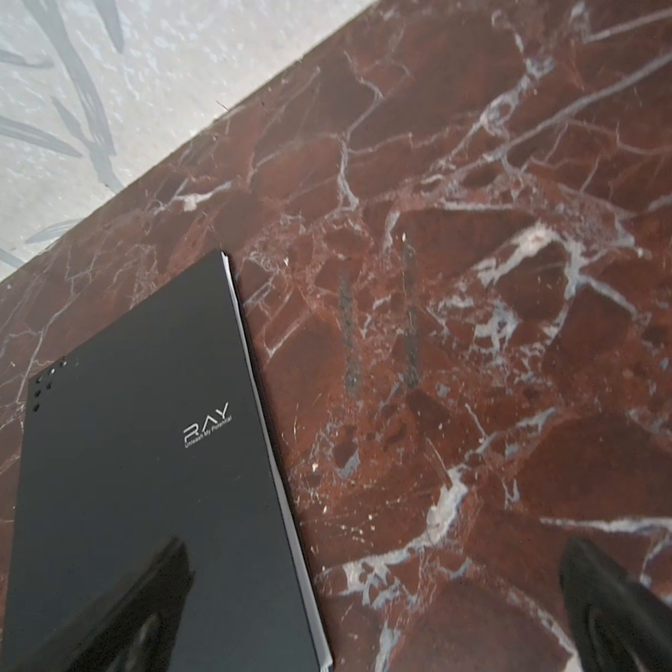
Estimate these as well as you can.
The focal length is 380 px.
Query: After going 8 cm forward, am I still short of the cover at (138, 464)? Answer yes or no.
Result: Yes.
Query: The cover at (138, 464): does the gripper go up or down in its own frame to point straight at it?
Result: Down.
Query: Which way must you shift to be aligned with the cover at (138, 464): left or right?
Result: Left.
